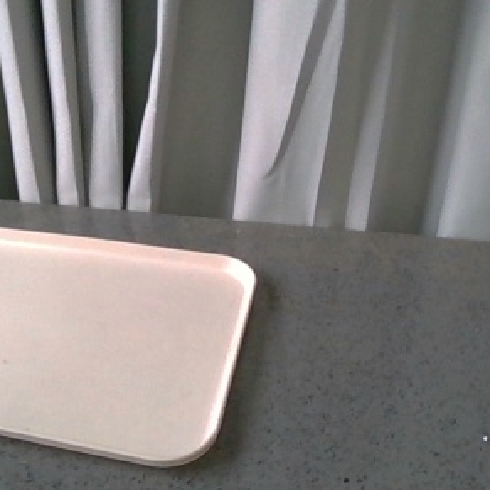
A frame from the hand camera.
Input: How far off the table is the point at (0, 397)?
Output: Its height is 0.0cm.
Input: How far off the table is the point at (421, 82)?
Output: Its height is 14.5cm.
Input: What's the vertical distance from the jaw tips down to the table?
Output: I'd estimate 24.6cm.
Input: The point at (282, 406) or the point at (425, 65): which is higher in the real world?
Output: It's the point at (425, 65).
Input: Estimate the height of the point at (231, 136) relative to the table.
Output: It's 8.0cm up.
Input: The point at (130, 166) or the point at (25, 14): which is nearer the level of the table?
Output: The point at (130, 166) is lower.
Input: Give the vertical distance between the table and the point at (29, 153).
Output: Its height is 5.8cm.
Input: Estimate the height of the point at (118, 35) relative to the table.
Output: It's 17.7cm up.
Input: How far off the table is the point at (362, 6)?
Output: It's 21.2cm up.
